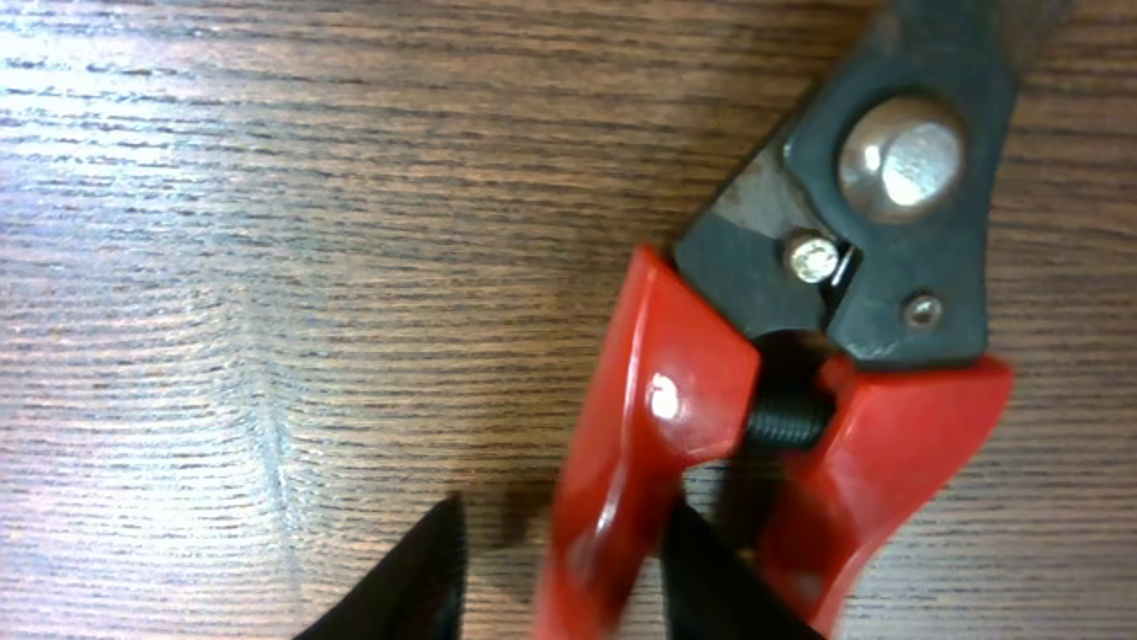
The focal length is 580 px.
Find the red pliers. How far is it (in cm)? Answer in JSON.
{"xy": [826, 255], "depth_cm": 6.6}
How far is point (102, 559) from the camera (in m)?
0.100
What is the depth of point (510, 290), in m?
0.083
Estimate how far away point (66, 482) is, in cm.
9.5
